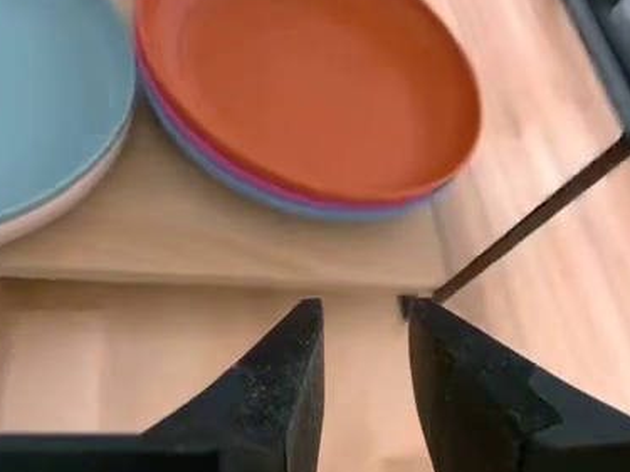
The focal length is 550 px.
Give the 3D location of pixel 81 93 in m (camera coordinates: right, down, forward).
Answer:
(-0.123, -0.075, 0.287)

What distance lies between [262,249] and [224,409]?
210 mm

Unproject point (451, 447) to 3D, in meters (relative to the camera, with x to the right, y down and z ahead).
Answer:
(0.021, 0.032, 0.083)

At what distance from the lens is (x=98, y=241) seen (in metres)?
0.249

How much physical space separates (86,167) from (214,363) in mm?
116

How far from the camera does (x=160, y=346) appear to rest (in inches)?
10.97

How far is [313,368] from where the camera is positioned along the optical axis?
0.080 metres

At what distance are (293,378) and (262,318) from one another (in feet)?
0.769

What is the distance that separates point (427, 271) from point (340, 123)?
95 mm

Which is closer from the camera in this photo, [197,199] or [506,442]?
[506,442]

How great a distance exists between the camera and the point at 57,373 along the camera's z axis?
25.8cm

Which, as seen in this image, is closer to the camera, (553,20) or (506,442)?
(506,442)

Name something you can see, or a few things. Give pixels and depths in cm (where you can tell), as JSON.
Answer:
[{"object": "thin black wire rail", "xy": [536, 217]}, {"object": "shelf", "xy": [190, 239], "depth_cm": 26.4}]

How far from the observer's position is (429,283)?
294 millimetres

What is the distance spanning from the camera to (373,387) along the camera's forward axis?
1.000 feet

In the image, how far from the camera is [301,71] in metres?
0.315

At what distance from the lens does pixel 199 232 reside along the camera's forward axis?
0.876 feet

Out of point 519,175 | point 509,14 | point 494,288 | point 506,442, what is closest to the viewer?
point 506,442
